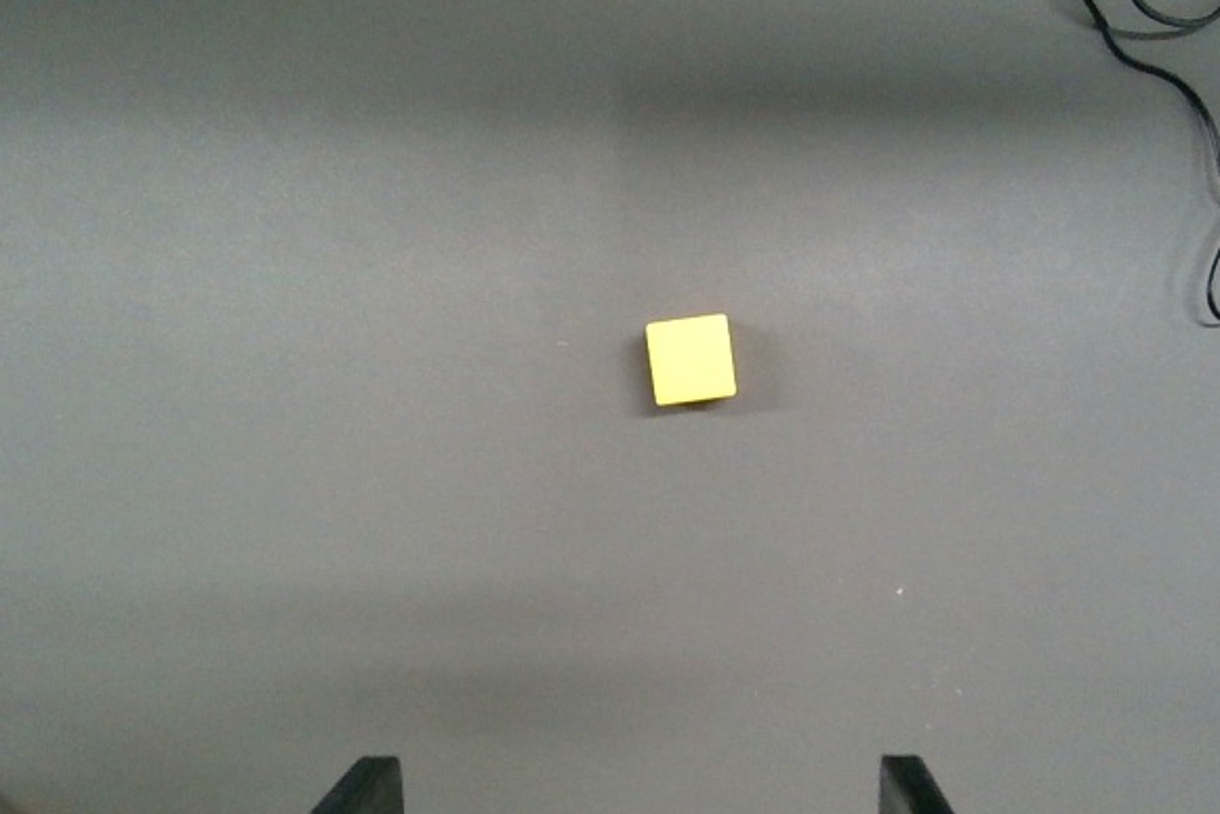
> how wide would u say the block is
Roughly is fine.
About 2 inches
